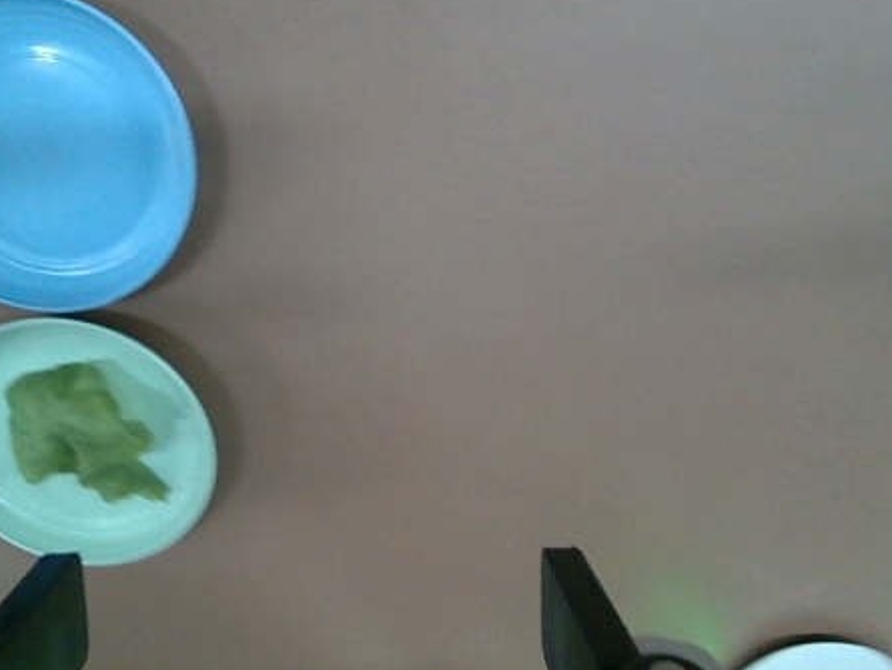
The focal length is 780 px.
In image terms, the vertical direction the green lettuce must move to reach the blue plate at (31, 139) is up.
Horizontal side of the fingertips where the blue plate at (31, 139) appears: left
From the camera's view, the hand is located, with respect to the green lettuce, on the right.
